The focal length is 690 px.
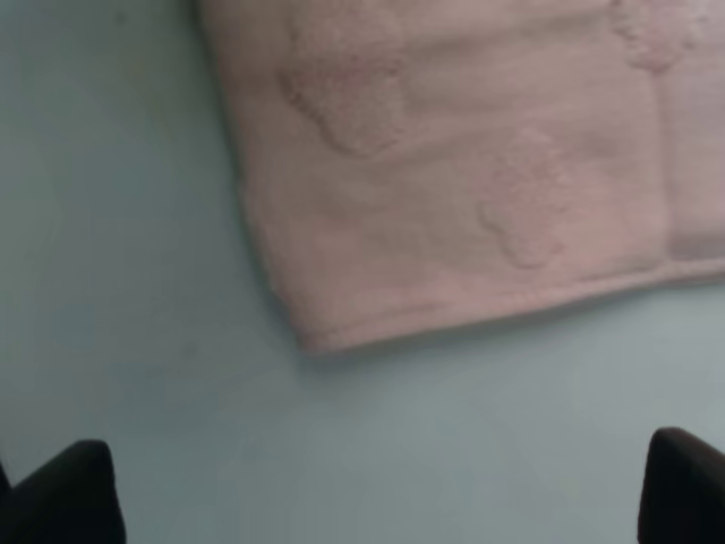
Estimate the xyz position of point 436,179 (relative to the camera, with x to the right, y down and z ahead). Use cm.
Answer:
(2.1, -2.8, 20.1)

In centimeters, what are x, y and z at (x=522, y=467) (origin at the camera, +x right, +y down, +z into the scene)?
(5.4, 6.6, 23.9)

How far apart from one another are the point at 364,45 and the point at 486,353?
0.336ft

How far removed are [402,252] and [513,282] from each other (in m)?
0.036

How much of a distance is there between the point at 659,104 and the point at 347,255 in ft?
0.327

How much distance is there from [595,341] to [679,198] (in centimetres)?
5.1

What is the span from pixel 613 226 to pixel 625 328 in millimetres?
35

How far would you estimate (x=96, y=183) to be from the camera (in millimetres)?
198

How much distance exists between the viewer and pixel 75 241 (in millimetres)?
203

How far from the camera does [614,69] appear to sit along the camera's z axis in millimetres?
196

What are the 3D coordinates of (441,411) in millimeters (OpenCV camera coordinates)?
(25, 45, 230)

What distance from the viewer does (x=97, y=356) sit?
215mm

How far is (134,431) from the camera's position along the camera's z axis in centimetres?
22.4

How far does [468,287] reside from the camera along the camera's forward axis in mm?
209

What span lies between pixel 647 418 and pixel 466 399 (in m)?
0.061

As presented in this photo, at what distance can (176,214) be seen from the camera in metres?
0.201

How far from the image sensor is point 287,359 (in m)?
0.219

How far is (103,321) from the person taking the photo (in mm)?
212
